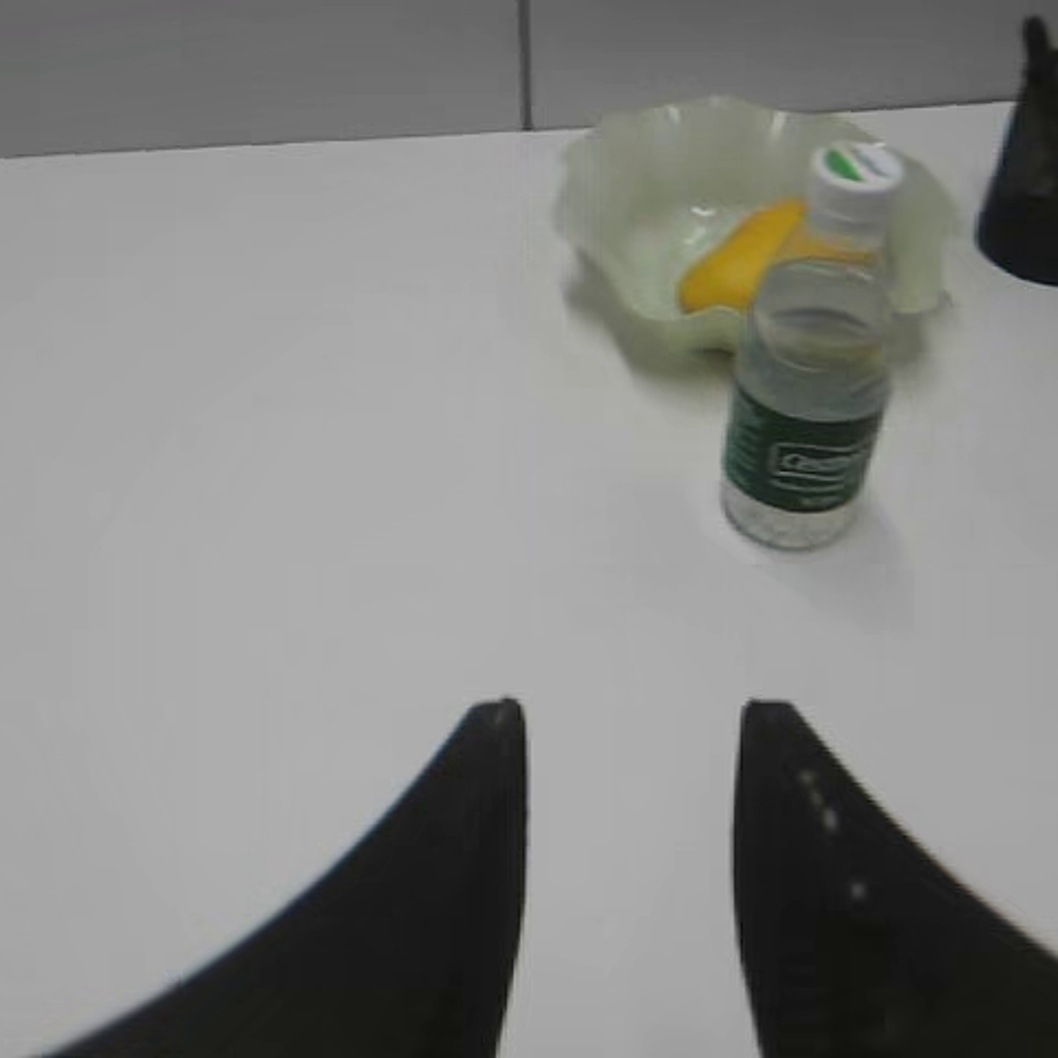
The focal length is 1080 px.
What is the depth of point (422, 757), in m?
0.389
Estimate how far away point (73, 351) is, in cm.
53.0
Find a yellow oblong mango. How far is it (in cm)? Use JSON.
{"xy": [728, 274], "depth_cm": 53.5}
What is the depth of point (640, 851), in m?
0.369
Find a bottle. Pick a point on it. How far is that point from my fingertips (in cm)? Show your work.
Where the fingertips would meet: at (624, 774), depth ≈ 12.0 cm
Bottle: at (812, 369), depth ≈ 39.8 cm
Ahead = object depth − fingertip depth = 39.8 − 12.0 = 27.8 cm
Right of the fingertips ≈ 7.4 cm
Down from the fingertips ≈ -7.6 cm
Total distance = √(ahead² + right² + down²) = √(27.8² + 7.4² + (-7.6)²) = 29.8 cm
